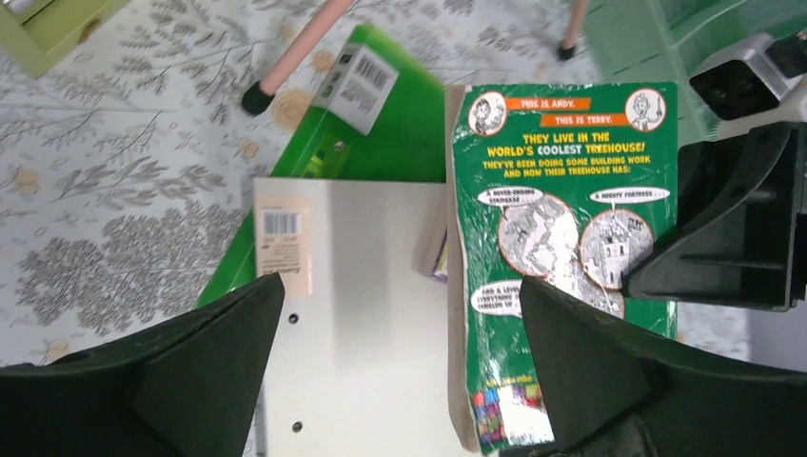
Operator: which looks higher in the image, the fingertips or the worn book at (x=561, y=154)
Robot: the worn book at (x=561, y=154)
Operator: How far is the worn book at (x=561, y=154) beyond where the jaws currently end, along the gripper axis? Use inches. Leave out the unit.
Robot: 3.5
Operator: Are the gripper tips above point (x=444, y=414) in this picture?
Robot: yes
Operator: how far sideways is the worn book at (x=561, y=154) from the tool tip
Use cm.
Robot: right: 8.5
